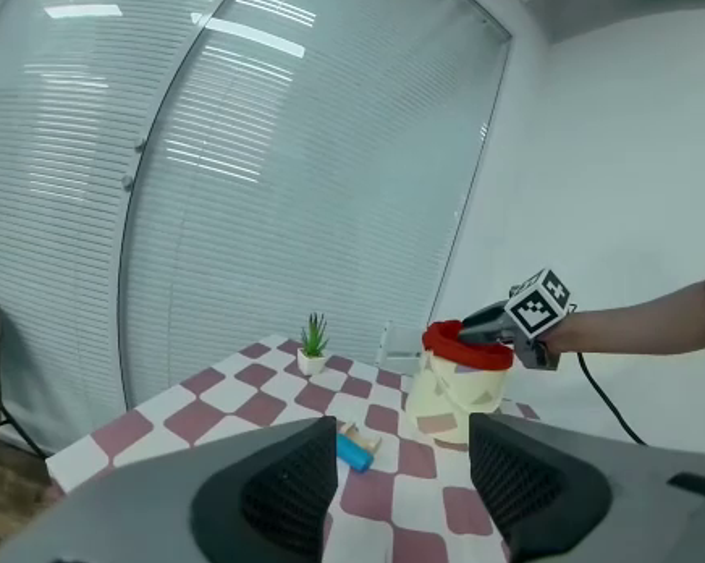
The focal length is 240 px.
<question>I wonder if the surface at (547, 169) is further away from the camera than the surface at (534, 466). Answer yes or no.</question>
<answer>yes</answer>
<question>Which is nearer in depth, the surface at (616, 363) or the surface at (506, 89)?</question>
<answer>surface at (616, 363)</answer>
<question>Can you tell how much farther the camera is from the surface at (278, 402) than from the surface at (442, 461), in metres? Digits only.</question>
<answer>0.095</answer>
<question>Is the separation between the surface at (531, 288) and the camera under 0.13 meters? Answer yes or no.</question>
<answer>no</answer>
